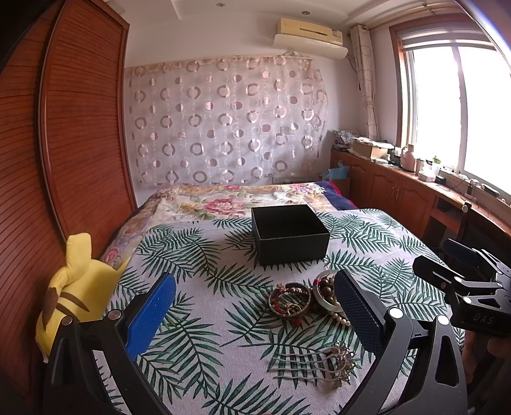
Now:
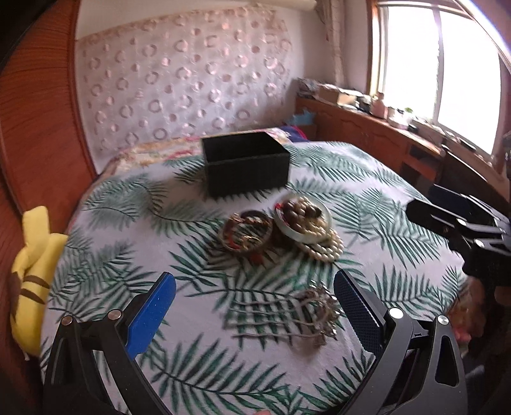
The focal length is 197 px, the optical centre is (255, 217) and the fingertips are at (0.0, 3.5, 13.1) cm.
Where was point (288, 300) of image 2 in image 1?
[317, 354]
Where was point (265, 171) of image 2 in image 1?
[307, 247]
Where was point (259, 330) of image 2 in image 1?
[294, 374]
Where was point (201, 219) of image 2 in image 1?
[252, 284]
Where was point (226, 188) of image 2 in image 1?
[273, 259]
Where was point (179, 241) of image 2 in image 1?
[233, 301]
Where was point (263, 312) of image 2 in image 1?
[298, 362]
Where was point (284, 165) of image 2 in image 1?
[323, 242]
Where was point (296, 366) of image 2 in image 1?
[318, 401]
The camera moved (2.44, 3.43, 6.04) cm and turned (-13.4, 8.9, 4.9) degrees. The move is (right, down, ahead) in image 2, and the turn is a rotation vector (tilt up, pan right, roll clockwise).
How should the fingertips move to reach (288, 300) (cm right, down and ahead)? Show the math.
In image 1: (317, 354)
Lens distortion: too large to triangulate
Depth ≈ 16.9 cm
Right of the camera ≈ 3.0 cm
Down from the camera ≈ 7.7 cm
Offset = (right, down, depth) − fingertips = (3.0, 7.7, 16.9) − (0.0, 3.5, 13.1) = (3.0, 4.2, 3.8) cm
Would the fingertips close on that exact spot? no
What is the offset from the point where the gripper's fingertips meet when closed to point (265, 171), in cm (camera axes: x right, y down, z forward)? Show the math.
In image 1: (307, 247)
Lens distortion: too large to triangulate
Depth ≈ 28.3 cm
Right of the camera = (x − centre x) × depth ÷ focal length = (265 − 255) × 28.3 ÷ 197 = 1.4 cm
Down from the camera = (y − centre y) × depth ÷ focal length = (171 − 217) × 28.3 ÷ 197 = -6.6 cm
Offset = (right, down, depth) − fingertips = (1.4, -6.6, 28.3) − (0.0, 3.5, 13.1) = (1.4, -10.1, 15.2) cm
Would the fingertips close on that exact spot? no
